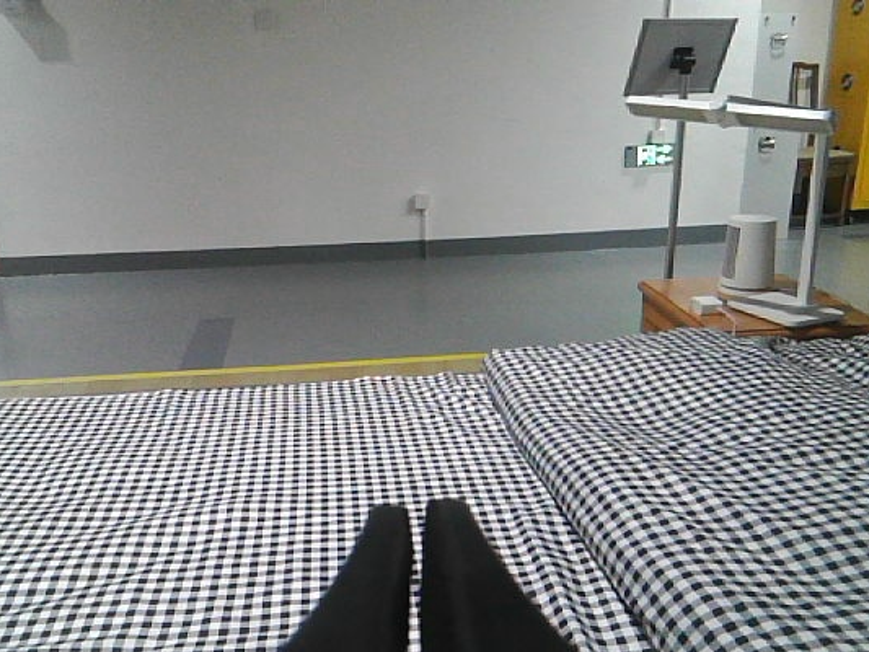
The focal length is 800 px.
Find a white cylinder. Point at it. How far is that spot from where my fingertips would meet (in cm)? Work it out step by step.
Where the fingertips would meet: at (420, 559), depth ≈ 12.0 cm
White cylinder: at (749, 269), depth ≈ 197.5 cm
Ahead = object depth - fingertip depth = 197.5 - 12.0 = 185.5 cm
Right of the fingertips ≈ 80.2 cm
Down from the fingertips ≈ -24.7 cm
Total distance = √(ahead² + right² + down²) = √(185.5² + 80.2² + (-24.7)²) = 203.6 cm
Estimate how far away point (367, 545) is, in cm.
10.5
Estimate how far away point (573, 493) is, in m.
1.02
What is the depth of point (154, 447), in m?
1.27
